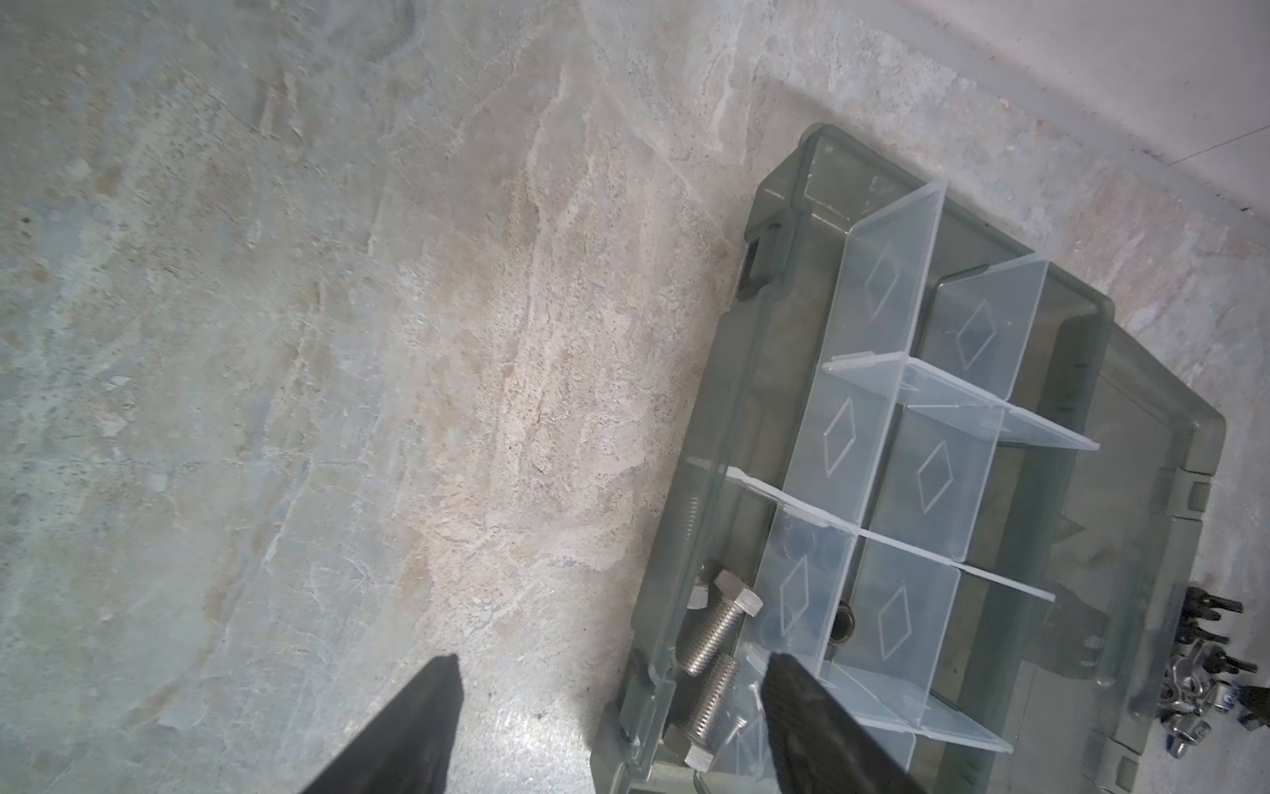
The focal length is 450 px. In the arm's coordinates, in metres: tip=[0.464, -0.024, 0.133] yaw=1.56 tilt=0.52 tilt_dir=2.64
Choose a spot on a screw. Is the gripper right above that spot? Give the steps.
Screw: pixel (738, 602)
Where the gripper would land: (547, 529)
Gap right in the image ≈ 0.087 m
Gap up in the image ≈ -0.033 m
Image right, in the arm's axes = (cos(yaw), sin(yaw)) = (cos(1.56), sin(1.56)) = (0.011, 1.000)
Image up, in the arm's axes = (-sin(yaw), cos(yaw)) = (-1.000, 0.011)
Move = gap right × image right + gap up × image up = 0.087 × (0.011, 1.000) + (-0.033) × (-1.000, 0.011) = (0.034, 0.087) m
Target = tip + move = (0.464, -0.024) + (0.034, 0.087) = (0.498, 0.063) m
Distance to move = √(0.034² + 0.087²) = 0.093 m
Lined up (within 0.02 m)? 0.093 ≥ 0.02, so no
